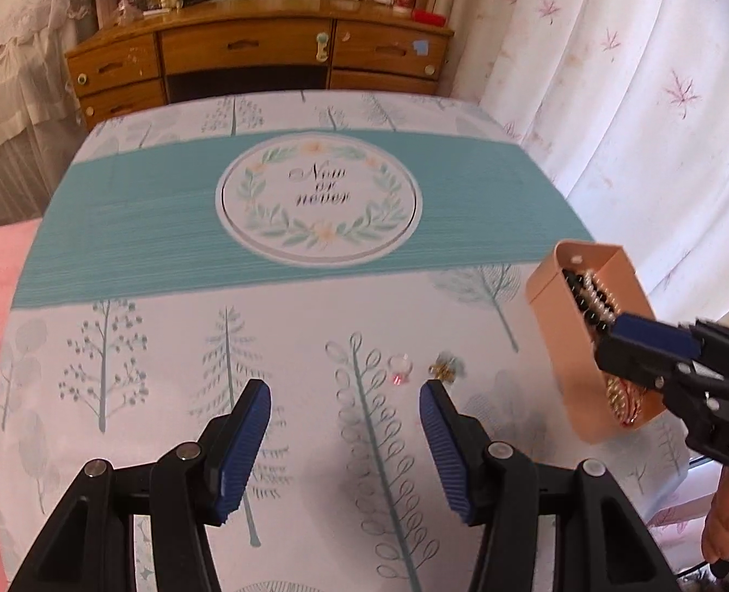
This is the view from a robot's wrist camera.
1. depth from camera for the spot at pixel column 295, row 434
190mm
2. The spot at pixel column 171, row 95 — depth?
752mm
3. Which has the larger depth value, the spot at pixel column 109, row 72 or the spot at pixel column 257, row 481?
the spot at pixel column 109, row 72
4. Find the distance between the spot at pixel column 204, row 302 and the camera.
227mm
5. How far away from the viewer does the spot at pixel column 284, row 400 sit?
200mm
